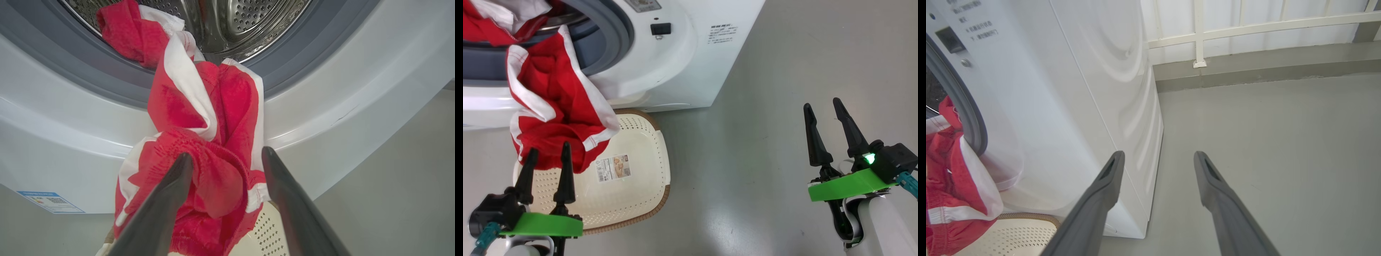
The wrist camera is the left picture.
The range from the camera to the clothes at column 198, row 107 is 12.7 cm.
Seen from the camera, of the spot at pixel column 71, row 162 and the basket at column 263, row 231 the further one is the basket at column 263, row 231.
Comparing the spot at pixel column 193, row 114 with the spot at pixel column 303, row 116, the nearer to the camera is the spot at pixel column 193, row 114.
